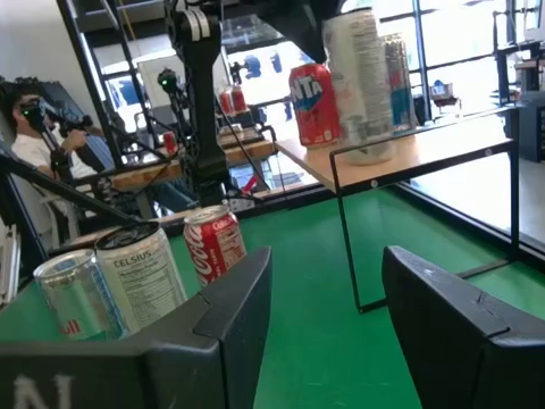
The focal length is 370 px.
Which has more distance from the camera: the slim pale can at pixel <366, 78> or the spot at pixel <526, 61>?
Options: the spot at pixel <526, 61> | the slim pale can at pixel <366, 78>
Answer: the spot at pixel <526, 61>
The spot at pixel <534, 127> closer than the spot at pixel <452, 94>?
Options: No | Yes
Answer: Yes
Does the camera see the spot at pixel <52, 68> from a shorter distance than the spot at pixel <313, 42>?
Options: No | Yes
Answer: No
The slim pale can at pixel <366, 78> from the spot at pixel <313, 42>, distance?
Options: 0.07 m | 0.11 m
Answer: 0.07 m
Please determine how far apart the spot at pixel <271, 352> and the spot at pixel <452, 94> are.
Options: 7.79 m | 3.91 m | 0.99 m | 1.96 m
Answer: 3.91 m
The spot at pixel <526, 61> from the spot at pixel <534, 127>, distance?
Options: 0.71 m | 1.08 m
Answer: 0.71 m
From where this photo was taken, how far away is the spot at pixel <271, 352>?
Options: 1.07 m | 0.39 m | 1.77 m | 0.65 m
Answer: 0.39 m
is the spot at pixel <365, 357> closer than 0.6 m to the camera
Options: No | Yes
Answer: Yes
